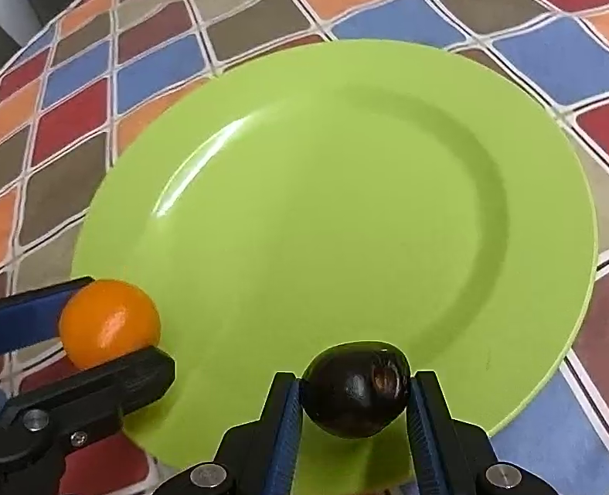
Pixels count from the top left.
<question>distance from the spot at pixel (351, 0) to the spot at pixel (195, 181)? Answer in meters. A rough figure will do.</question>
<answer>~0.19 meters</answer>
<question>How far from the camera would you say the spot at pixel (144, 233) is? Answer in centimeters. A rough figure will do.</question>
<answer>~21 centimeters</answer>
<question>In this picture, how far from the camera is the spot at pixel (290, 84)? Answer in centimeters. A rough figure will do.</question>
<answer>~24 centimeters</answer>
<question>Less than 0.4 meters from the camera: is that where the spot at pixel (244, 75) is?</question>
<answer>yes</answer>
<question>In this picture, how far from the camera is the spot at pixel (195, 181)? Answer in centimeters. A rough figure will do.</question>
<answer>~23 centimeters</answer>
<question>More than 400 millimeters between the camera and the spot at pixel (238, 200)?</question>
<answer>no</answer>
